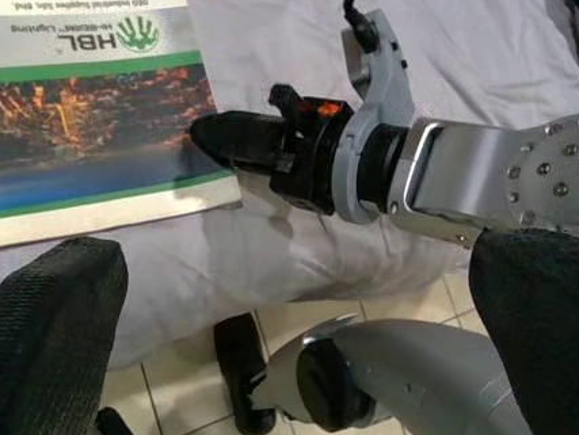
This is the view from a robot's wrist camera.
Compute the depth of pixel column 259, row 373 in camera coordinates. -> The camera sees pixel column 259, row 373 at a depth of 799 millimetres.
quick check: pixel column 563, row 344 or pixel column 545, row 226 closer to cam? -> In the depth comparison of pixel column 563, row 344 and pixel column 545, row 226, the closer one is pixel column 563, row 344.
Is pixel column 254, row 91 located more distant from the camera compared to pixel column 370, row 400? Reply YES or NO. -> NO.
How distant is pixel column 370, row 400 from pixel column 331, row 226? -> The distance from pixel column 331, row 226 to pixel column 370, row 400 is 163 millimetres.
